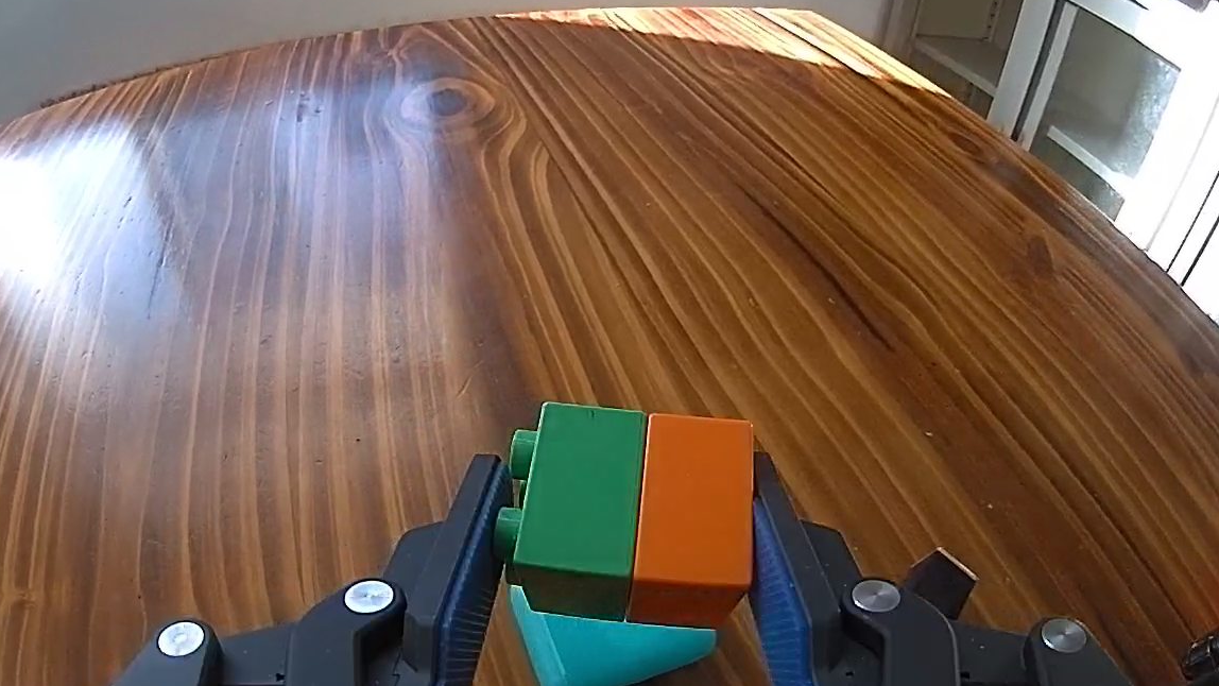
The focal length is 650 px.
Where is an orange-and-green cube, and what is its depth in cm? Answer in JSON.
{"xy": [628, 521], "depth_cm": 10.0}
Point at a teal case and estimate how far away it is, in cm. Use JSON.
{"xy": [581, 661], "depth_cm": 14.9}
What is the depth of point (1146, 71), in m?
0.783
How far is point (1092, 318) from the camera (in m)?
0.299
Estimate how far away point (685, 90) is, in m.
0.453
